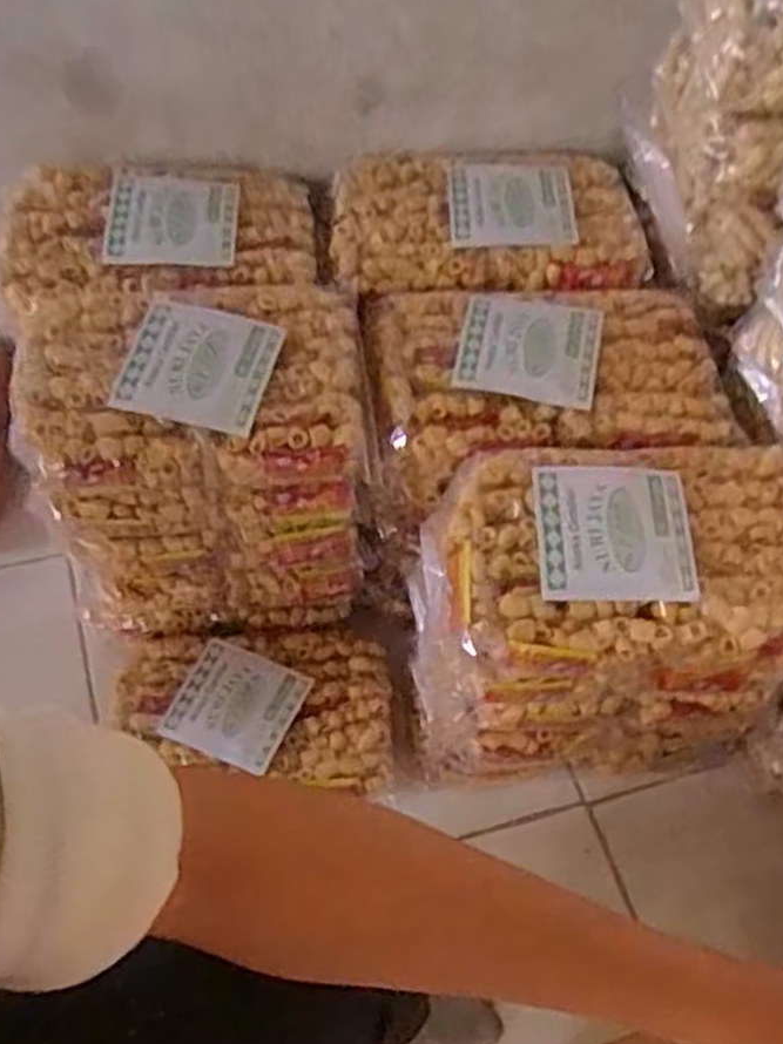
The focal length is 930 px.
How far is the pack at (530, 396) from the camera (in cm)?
73.2
